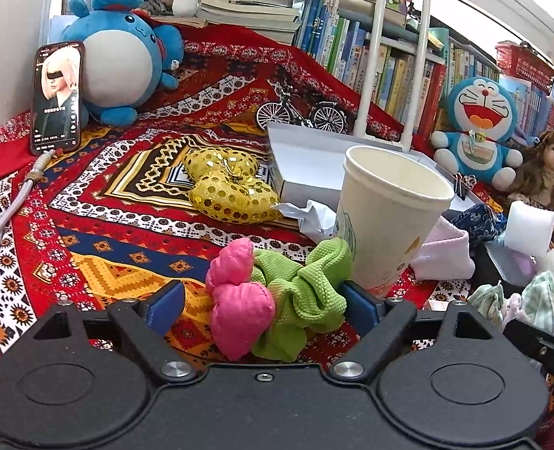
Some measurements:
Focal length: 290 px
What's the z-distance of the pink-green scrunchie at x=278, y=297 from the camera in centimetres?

Approximately 13.2 centimeters.

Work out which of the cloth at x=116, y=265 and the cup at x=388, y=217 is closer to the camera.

The cup is nearer the lens.

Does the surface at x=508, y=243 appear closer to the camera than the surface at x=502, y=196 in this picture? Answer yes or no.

yes

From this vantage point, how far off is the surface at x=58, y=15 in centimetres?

It's roughly 29.1 centimeters from the lens.

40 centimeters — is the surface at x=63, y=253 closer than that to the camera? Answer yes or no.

yes

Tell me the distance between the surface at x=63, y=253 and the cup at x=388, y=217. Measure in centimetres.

I'd say 22.4 centimeters.

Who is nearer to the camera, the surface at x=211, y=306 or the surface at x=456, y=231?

Closer: the surface at x=211, y=306

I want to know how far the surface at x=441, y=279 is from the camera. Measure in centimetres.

That's 23.4 centimeters.

